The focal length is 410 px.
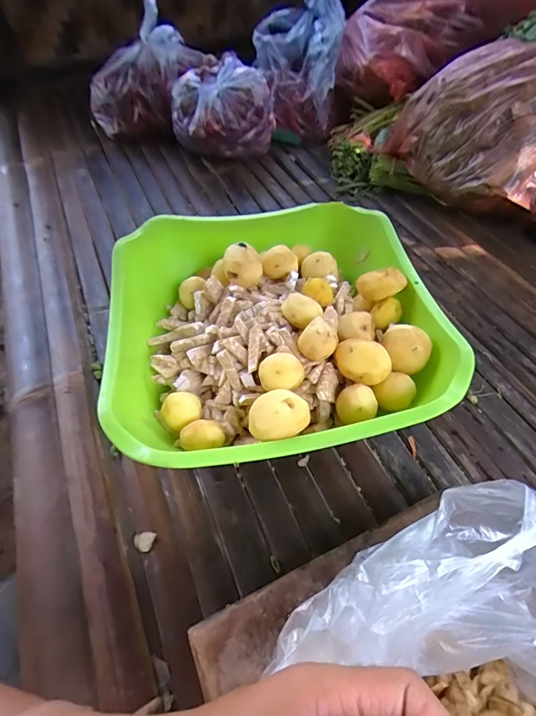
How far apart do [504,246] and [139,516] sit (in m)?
0.536

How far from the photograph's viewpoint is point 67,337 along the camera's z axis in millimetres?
442

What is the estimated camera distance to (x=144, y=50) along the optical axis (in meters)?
0.713

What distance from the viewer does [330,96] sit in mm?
707

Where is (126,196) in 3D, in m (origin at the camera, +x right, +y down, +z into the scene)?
(-0.209, -0.238, 0.602)

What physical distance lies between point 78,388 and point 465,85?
22.11 inches

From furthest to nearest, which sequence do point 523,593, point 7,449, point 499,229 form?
point 7,449 → point 499,229 → point 523,593

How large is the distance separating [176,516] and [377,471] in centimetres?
17.6

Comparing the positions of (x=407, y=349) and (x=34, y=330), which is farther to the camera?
(x=34, y=330)

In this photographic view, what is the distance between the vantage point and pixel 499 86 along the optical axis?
0.477 metres

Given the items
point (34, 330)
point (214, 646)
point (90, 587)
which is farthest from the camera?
point (34, 330)

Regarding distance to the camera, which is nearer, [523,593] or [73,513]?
[523,593]

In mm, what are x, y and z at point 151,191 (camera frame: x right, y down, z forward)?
(-176, -251, 618)

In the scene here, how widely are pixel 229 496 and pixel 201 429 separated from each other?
0.080 m

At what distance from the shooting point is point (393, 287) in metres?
0.377

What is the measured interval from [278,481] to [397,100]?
0.594 metres

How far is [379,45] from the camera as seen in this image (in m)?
0.596

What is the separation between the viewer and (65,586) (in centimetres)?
30.2

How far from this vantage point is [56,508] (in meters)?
0.337

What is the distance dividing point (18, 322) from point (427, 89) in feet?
1.939

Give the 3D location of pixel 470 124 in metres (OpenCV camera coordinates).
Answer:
(0.246, -0.282, 0.494)

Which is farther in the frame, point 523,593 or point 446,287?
point 446,287

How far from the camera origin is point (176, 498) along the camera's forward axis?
0.345 metres
